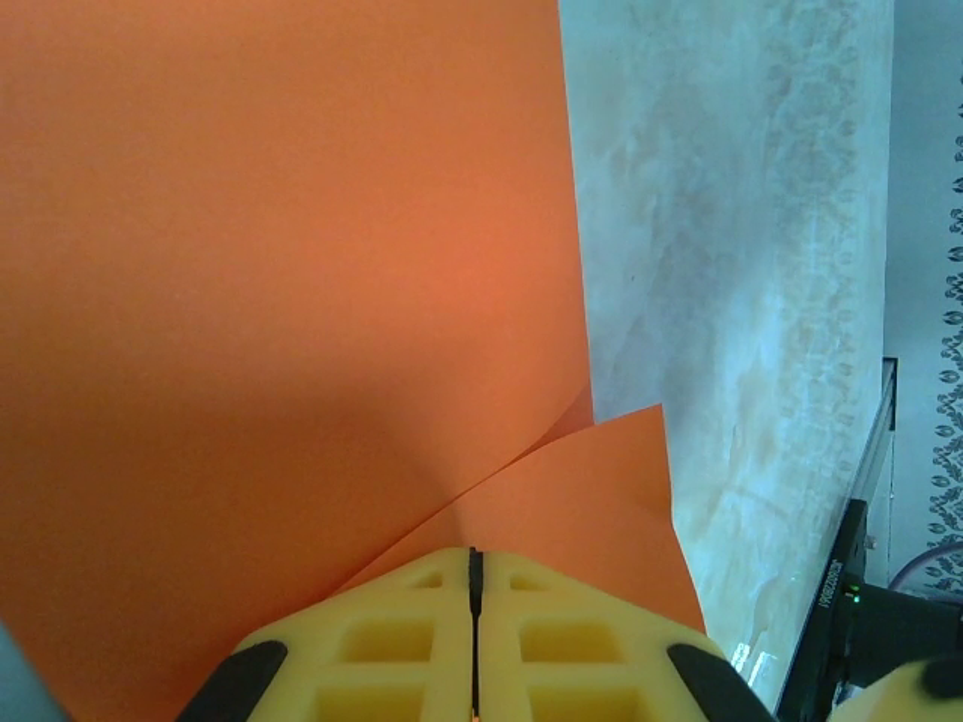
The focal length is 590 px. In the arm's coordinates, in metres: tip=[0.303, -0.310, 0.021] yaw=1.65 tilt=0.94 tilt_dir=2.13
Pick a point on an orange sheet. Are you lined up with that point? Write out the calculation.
Orange sheet: at (292, 322)
Going straight down, the gripper lands at: (442, 569)
Gap right in the image ≈ -0.028 m
Gap up in the image ≈ 0.040 m
Image right, in the arm's axes = (cos(yaw), sin(yaw)) = (cos(1.65), sin(1.65)) = (-0.079, 0.997)
Image up, in the arm's axes = (-sin(yaw), cos(yaw)) = (-0.997, -0.079)
Move = gap right × image right + gap up × image up = -0.028 × (-0.079, 0.997) + 0.040 × (-0.997, -0.079) = (-0.038, -0.031) m
New position = tip + move = (0.303, -0.310) + (-0.038, -0.031) = (0.265, -0.341) m
Length of the move = √((-0.038)² + (-0.031)²) = 0.049 m
Lined up (within 0.02 m)? 0.049 ≥ 0.02, so no
